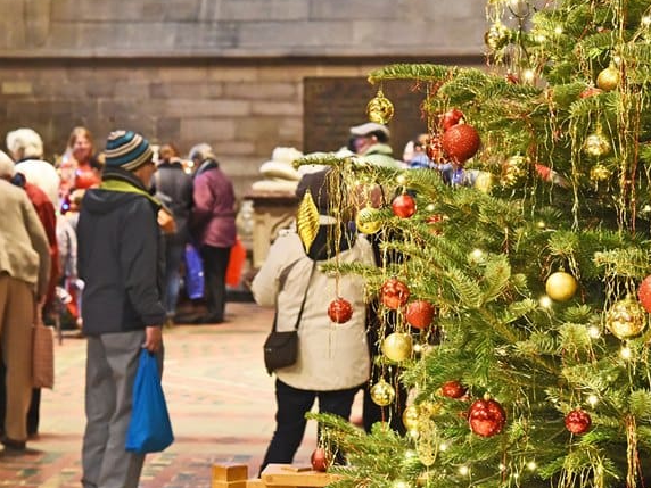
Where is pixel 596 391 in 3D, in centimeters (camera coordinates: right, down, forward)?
(52, 28, 317)

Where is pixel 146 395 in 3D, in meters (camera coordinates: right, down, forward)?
(-0.72, 0.61, 6.59)

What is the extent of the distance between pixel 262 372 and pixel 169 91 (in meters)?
8.92

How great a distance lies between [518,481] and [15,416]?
209 inches

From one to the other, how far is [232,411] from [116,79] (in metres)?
10.6

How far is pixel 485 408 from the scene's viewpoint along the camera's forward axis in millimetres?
3313

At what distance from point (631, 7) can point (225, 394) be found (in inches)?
287

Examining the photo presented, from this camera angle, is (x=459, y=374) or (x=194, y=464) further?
(x=194, y=464)

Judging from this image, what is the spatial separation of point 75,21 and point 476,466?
1686 centimetres

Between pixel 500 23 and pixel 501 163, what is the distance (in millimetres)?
331

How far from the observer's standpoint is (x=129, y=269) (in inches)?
264

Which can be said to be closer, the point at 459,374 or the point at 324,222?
the point at 459,374

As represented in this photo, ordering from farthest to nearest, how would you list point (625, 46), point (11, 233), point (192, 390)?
point (192, 390) → point (11, 233) → point (625, 46)

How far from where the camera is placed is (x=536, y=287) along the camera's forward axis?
3.41 metres

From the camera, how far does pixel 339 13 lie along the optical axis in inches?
775

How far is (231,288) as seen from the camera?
16.7 m

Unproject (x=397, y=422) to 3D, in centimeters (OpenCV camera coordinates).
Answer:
(29, 73, 672)

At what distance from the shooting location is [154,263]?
675 cm

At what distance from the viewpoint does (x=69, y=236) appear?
1260 cm

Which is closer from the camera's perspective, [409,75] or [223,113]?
[409,75]

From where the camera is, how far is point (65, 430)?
29.9ft

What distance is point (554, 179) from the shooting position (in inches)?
140

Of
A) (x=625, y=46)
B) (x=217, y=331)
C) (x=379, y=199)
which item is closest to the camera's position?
(x=625, y=46)
